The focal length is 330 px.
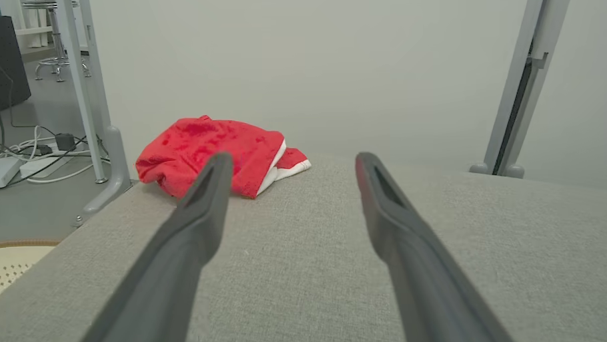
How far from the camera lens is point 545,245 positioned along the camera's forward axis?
12.12 inches

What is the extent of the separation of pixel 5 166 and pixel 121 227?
1082mm

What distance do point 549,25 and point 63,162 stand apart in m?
1.536

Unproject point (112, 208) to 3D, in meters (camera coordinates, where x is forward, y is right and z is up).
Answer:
(0.369, -0.223, -0.043)

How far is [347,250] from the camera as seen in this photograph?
30.0 centimetres

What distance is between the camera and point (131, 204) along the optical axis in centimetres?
37.8

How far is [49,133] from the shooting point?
136.7 cm

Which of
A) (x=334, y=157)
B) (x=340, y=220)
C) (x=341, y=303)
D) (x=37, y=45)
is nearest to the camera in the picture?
(x=341, y=303)

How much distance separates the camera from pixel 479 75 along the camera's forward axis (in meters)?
0.679

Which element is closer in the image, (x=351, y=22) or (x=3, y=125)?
(x=351, y=22)

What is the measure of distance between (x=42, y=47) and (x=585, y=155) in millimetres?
4254

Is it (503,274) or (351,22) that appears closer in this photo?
(503,274)

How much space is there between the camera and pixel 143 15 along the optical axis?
0.763 metres

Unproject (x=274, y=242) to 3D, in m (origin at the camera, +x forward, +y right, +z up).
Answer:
(0.310, -0.028, -0.068)

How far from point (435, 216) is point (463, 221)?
0.094 ft

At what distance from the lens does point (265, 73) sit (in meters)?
0.768

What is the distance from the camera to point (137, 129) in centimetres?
91.4

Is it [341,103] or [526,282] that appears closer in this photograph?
[526,282]

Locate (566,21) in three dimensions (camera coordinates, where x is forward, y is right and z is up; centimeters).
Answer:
(60.6, 53.2, 30.3)

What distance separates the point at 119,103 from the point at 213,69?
31.4 centimetres

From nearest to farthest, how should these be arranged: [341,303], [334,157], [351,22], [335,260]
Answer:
[341,303] → [335,260] → [334,157] → [351,22]

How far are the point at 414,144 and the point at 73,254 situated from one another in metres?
0.699

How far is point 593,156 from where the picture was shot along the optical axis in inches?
27.82
